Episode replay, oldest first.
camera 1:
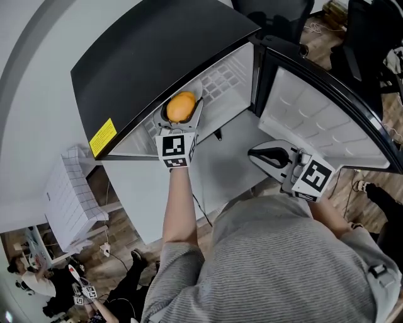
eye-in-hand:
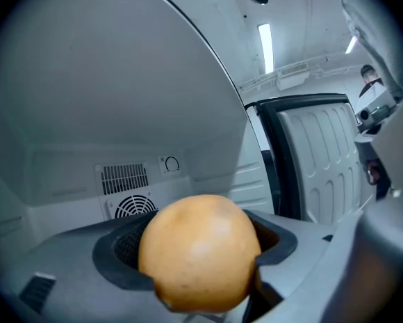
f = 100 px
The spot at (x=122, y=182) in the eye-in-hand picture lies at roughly 16.0 cm from the camera.
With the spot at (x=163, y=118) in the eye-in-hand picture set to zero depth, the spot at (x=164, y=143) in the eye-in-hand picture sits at 9.4 cm.
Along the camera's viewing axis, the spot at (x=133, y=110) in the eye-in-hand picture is 10.2 cm out.
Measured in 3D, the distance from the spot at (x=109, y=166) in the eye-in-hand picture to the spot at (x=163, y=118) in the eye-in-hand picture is 12.7 cm.
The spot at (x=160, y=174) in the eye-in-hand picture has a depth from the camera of 23.6 cm.
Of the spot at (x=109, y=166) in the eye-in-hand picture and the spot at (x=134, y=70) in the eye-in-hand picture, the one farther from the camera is the spot at (x=109, y=166) in the eye-in-hand picture.
